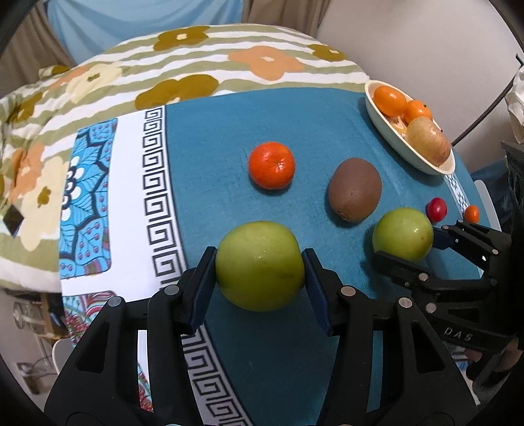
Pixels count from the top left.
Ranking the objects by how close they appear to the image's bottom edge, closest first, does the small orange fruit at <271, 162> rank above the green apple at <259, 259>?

No.

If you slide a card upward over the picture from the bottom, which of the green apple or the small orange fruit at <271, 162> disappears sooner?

The green apple.

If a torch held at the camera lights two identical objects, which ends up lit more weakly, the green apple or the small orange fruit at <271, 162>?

The small orange fruit.

